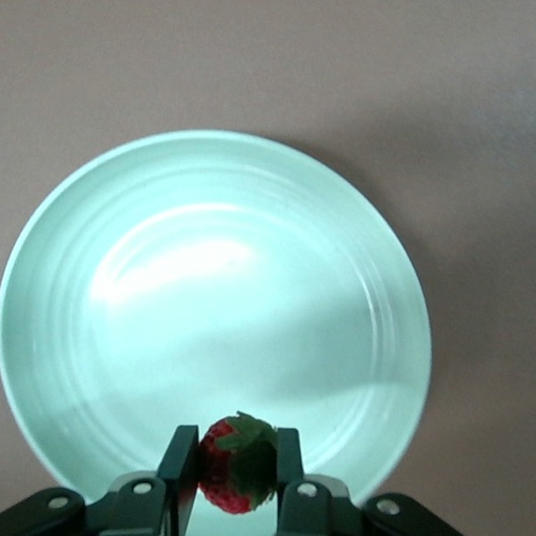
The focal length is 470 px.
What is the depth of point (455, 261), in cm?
21.7
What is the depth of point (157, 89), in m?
0.213
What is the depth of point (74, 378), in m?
0.234
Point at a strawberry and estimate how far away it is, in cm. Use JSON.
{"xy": [237, 464], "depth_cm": 14.3}
